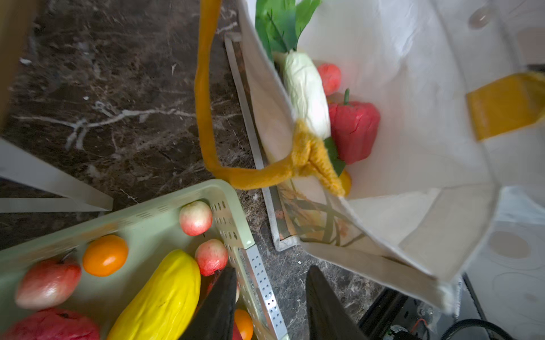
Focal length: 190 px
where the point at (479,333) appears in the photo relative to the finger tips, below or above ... Below.
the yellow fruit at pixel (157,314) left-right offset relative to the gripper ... 9.1 cm left.
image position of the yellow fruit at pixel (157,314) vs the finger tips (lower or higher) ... Lower.
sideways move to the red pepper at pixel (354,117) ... 10.0 cm right.
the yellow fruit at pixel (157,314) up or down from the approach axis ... Down.
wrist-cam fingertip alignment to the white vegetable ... 3.7 cm right; 8.4 cm up.
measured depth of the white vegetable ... 21.7 cm.
